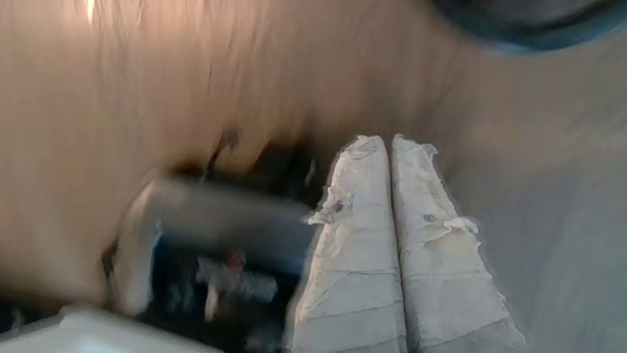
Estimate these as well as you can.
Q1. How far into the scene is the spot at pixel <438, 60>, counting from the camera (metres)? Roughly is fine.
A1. about 0.65 m

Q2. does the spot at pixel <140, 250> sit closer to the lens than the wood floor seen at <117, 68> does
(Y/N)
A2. Y

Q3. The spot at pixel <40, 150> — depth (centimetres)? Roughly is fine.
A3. about 108 cm

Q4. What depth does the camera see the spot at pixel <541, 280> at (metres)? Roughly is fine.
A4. about 0.70 m

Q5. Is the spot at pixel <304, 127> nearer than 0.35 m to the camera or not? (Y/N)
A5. N

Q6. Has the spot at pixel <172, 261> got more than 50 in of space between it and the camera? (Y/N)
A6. N

